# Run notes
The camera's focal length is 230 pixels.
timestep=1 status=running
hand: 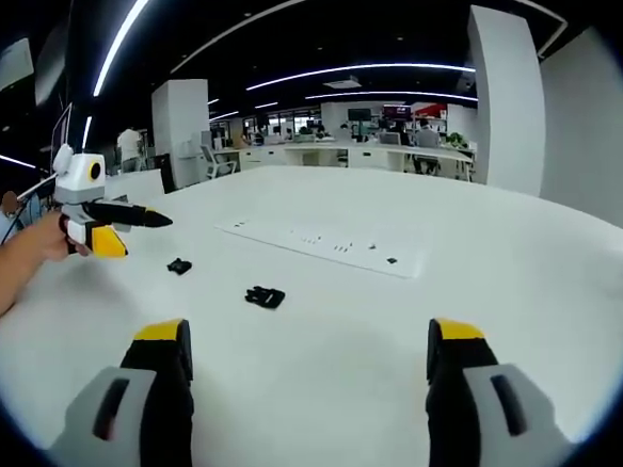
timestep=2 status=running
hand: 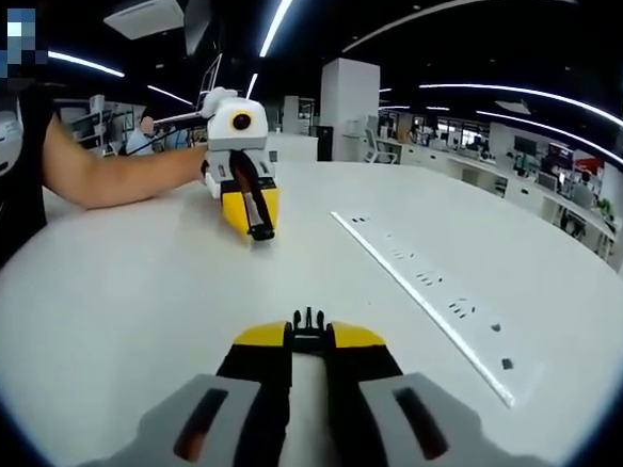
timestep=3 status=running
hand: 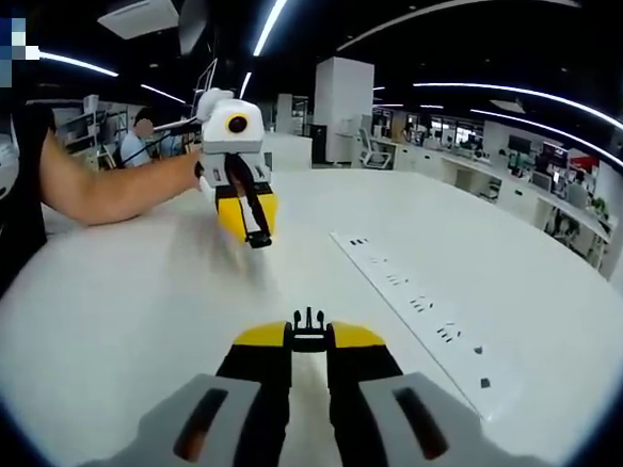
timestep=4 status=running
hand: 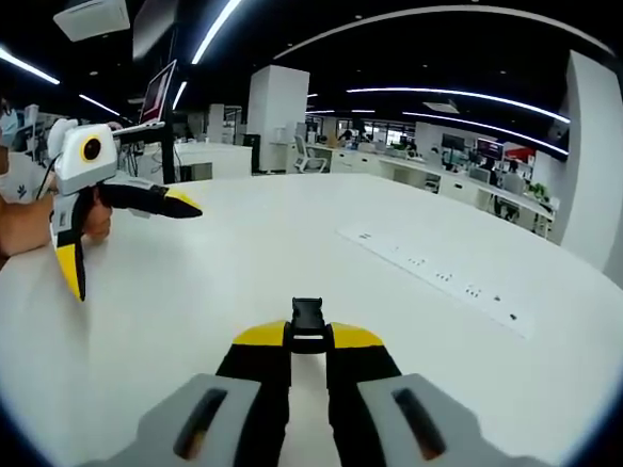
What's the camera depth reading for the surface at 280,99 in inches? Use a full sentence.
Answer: From where the picture was taken, the surface at 280,99 is about 164.8 inches away.
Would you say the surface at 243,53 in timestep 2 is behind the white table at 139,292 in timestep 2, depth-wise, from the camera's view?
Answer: yes
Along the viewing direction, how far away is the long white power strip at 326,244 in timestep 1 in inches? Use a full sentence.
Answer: The picture puts the long white power strip at 326,244 in timestep 1 at a depth of 10.5 inches.
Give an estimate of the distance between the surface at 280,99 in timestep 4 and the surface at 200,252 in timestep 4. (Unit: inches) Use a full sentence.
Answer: Between the surface at 280,99 in timestep 4 and the surface at 200,252 in timestep 4, the distance is 193.9 inches.
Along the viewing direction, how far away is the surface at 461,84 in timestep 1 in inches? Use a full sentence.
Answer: The camera is separated from the surface at 461,84 in timestep 1 by 140.9 inches.
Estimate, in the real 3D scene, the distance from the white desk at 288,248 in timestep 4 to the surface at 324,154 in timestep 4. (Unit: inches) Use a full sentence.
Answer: The actual distance between the white desk at 288,248 in timestep 4 and the surface at 324,154 in timestep 4 is close to 132.9 inches.
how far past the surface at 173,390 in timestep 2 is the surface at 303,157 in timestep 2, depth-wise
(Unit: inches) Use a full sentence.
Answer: Along the optical axis, the surface at 303,157 in timestep 2 lies beyond the surface at 173,390 in timestep 2 by 77.4 inches.
